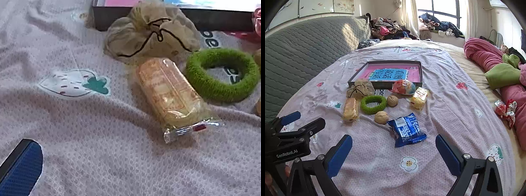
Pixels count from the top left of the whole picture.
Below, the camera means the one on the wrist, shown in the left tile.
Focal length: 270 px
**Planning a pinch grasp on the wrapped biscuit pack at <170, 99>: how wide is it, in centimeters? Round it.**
approx. 4 centimeters

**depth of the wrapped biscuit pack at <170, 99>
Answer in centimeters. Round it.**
approx. 23 centimeters

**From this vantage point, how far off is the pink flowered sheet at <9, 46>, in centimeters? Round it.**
approx. 31 centimeters

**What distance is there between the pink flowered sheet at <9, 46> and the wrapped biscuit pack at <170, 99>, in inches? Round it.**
approx. 9 inches

